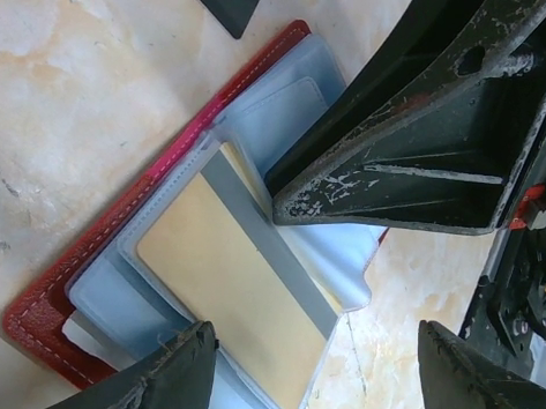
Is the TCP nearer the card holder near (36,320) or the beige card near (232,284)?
beige card
